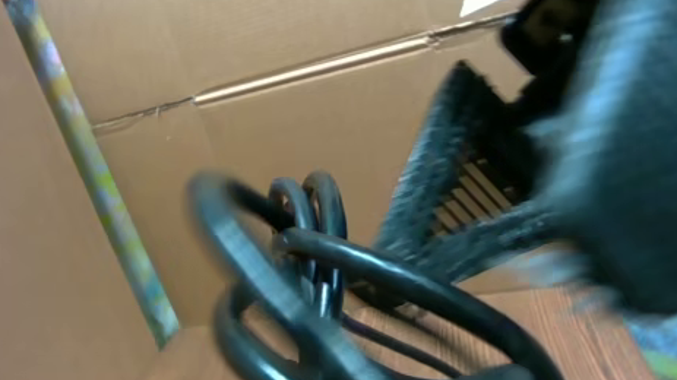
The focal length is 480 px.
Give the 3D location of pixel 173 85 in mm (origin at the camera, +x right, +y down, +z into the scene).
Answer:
(-269, -169, 772)

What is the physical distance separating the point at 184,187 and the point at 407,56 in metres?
0.439

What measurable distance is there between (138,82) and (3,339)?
0.433 m

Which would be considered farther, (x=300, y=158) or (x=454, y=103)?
(x=300, y=158)

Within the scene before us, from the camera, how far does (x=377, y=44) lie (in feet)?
2.290

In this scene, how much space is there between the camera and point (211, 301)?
0.929 metres

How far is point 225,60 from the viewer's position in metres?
0.742

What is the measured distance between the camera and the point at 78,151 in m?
0.812

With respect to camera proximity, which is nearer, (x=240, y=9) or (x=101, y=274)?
(x=240, y=9)

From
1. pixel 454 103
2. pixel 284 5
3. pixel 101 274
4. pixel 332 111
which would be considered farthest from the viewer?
pixel 101 274

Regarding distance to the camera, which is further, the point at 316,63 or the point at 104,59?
the point at 104,59

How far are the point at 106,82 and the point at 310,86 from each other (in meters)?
0.353

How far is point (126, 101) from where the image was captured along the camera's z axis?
0.796 meters

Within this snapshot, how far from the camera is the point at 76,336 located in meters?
0.720

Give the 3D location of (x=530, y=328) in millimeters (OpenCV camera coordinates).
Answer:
(290, 210, 718)

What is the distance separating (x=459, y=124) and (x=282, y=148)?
0.646 meters

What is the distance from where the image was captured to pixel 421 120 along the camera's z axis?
72.8cm

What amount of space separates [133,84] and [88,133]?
5.33 inches

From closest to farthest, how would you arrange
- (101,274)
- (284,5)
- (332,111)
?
(284,5), (332,111), (101,274)

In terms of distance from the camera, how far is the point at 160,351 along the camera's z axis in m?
0.909

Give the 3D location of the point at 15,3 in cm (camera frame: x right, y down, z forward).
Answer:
(-51.0, -29.4, 74.1)

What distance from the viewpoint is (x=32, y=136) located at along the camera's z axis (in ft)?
2.333

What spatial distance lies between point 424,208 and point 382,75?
60.4 cm
